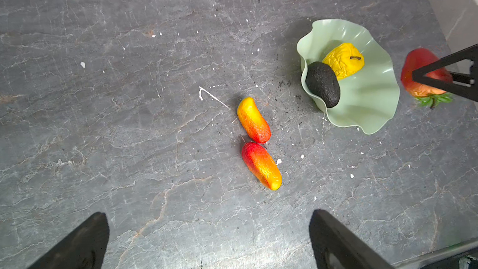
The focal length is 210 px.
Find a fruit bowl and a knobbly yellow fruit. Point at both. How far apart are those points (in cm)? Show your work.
Fruit bowl: pixel (369, 90), depth: about 44.6 cm
Knobbly yellow fruit: pixel (344, 58), depth: about 40.9 cm
Gap across the image: about 9.4 cm
Depth gap = 44.6 - 40.9 = 3.7 cm
Distance = sqrt(gap across the image^2 + depth gap^2) = sqrt(9.4^2 + 3.7^2) = 10.1 cm
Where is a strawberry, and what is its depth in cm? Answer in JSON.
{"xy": [428, 95], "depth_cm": 31.5}
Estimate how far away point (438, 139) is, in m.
0.492
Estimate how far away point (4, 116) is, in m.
0.307
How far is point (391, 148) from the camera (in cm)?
45.5
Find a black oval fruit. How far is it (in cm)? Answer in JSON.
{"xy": [321, 79], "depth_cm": 40.4}
